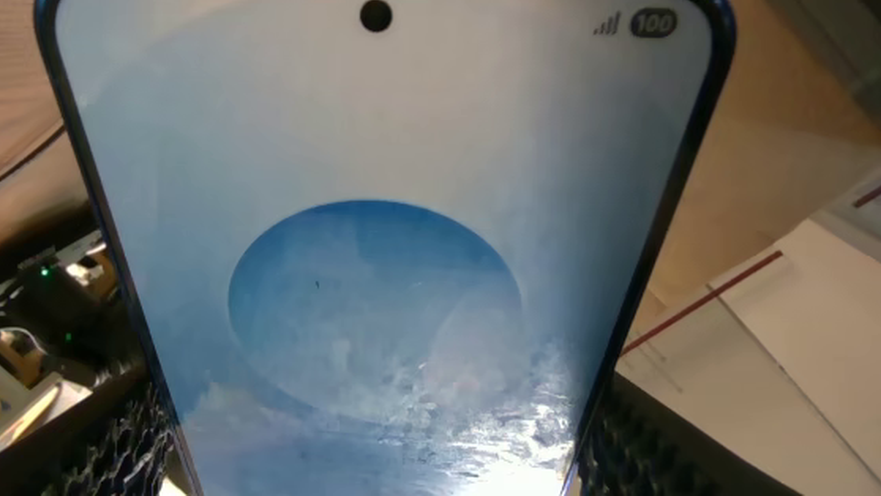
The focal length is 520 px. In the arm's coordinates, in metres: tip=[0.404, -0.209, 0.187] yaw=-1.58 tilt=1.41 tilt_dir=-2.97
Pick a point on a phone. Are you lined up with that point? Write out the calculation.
Phone: pixel (378, 291)
Where the gripper would land if lowered straight down: (376, 393)
Error right in the image ~ 0.018 m
Error up in the image ~ 0.011 m
Image right, in the arm's axes = (cos(yaw), sin(yaw)) = (cos(-1.58), sin(-1.58)) = (-0.009, -1.000)
Image up, in the arm's axes = (-sin(yaw), cos(yaw)) = (1.000, -0.009)
Move = error right * image right + error up * image up = 0.018 * (-0.009, -1.000) + 0.011 * (1.000, -0.009) = (0.011, -0.018) m
New position = tip + move = (0.404, -0.209) + (0.011, -0.018) = (0.415, -0.227) m
Distance to move = sqrt(0.011**2 + (-0.018)**2) = 0.021 m
Lined up (within 0.02 m)? 0.021 >= 0.02, so no
